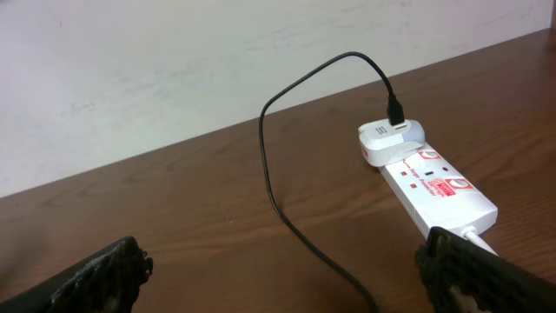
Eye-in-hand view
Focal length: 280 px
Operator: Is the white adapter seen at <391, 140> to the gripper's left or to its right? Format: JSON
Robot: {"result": "right"}
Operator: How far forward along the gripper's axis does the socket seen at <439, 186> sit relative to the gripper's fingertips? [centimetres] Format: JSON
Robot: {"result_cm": 16.8}
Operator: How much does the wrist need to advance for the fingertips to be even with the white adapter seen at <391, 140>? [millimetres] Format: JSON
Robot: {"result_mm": 224}
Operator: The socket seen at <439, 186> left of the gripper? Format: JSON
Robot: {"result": false}
